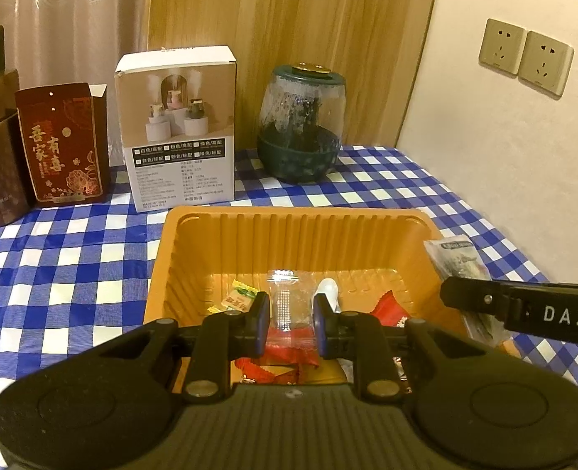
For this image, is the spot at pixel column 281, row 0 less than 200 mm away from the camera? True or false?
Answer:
False
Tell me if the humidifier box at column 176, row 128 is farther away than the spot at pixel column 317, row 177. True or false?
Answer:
False
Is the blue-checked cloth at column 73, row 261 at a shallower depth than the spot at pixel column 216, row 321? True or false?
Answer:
False
